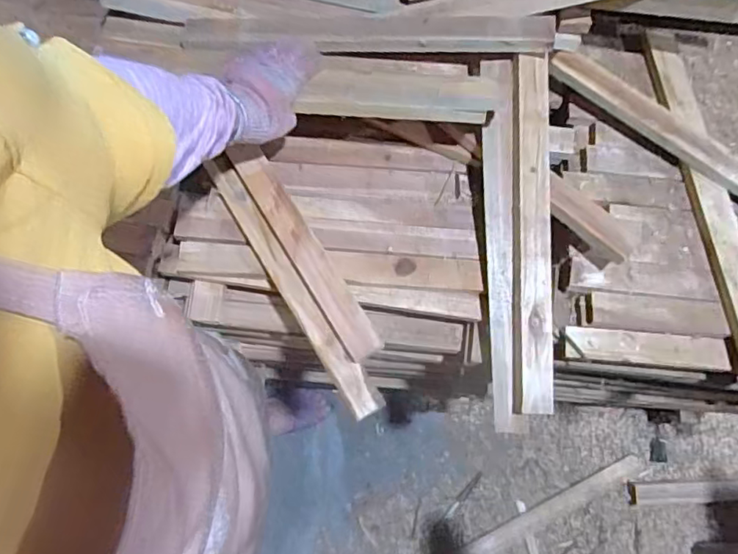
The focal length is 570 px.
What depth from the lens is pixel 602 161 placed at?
2.621 feet

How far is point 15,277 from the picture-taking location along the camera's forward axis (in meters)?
0.215

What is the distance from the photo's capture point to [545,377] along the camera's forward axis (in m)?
0.694

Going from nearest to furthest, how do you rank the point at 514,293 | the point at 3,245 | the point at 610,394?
1. the point at 3,245
2. the point at 514,293
3. the point at 610,394

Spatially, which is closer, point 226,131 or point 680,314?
point 226,131

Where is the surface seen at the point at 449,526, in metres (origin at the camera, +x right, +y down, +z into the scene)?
(0.173, 0.535, 1.228)

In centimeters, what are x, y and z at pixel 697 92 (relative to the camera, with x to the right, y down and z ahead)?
(47.6, -26.7, 83.0)

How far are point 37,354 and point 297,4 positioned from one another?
683 millimetres

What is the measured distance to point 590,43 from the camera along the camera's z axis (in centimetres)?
87.5

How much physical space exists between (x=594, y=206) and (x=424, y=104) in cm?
25.8

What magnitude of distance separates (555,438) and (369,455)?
16.72 inches

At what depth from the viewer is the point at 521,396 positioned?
0.696 metres

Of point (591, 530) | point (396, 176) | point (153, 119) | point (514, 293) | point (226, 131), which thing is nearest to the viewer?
point (153, 119)

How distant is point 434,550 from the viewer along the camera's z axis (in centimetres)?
122.5

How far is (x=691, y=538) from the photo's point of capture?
1.195m

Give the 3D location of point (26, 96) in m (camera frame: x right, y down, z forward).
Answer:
(-0.154, -0.081, 0.257)

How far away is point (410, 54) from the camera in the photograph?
2.424ft

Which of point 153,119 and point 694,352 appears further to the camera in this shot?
point 694,352

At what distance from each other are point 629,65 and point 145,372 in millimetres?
877

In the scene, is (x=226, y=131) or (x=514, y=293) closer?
(x=226, y=131)

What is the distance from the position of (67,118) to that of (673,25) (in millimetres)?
894

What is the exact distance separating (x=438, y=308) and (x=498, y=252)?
107 millimetres

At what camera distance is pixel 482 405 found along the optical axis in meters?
1.316
